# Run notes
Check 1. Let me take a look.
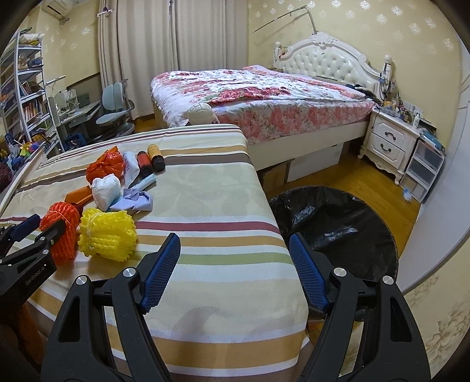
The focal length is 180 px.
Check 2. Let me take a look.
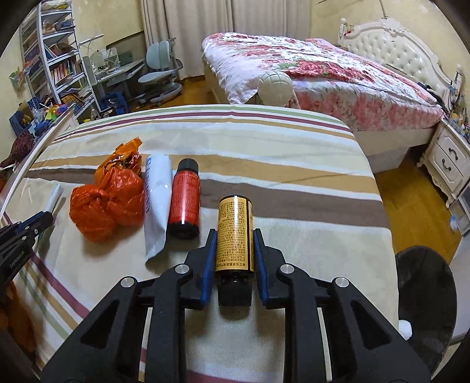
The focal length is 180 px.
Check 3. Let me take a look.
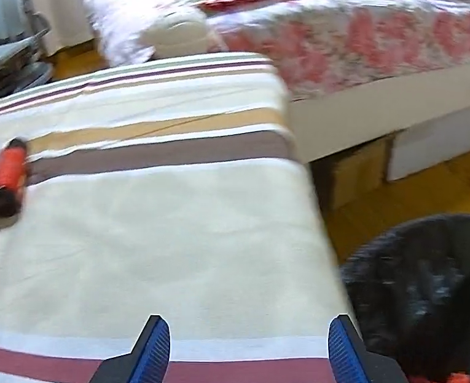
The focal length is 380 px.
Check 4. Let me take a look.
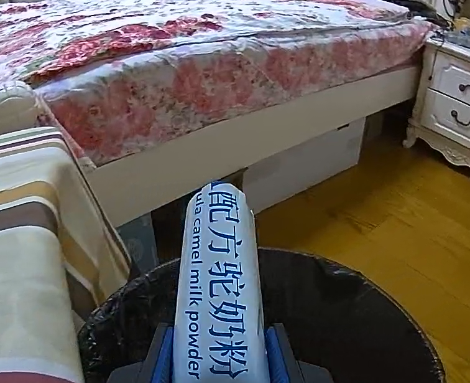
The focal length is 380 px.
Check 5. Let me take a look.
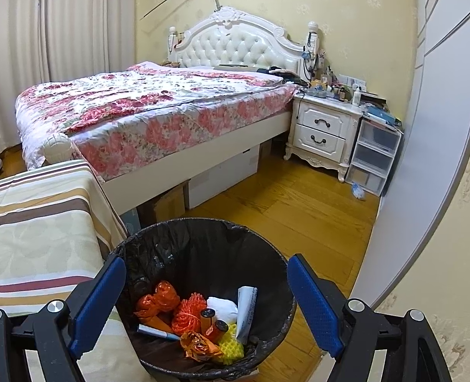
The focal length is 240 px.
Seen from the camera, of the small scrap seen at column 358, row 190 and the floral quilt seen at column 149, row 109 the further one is the small scrap.
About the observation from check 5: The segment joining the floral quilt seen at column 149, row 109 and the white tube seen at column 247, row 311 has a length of 792 millimeters.
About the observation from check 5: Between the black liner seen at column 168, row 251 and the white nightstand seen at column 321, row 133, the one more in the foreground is the black liner.
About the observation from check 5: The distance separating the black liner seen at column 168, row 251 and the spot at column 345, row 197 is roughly 1487 millimeters.
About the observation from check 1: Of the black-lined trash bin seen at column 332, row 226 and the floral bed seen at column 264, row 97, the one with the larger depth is the floral bed.
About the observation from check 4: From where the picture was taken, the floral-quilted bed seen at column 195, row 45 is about 825 millimeters away.
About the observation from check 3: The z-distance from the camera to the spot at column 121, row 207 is 207 millimeters.
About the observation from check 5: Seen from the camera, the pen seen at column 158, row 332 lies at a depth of 302 millimeters.
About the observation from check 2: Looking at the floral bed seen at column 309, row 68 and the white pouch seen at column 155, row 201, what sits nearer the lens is the white pouch.
